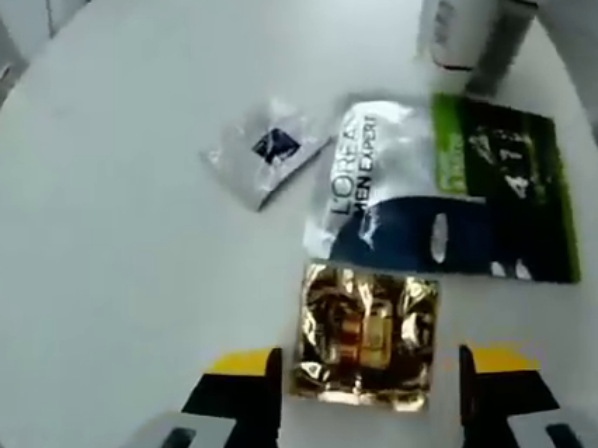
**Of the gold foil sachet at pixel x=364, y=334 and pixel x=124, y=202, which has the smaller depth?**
The gold foil sachet at pixel x=364, y=334.

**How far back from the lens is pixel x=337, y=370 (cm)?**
Approximately 12 centimetres.

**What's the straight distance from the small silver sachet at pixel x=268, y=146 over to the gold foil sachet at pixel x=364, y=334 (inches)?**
Approximately 5 inches.

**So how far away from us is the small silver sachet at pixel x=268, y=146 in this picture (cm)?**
Approximately 17 centimetres.

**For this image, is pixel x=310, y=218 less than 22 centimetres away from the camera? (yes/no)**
Yes.

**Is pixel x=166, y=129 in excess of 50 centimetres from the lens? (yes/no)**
No.

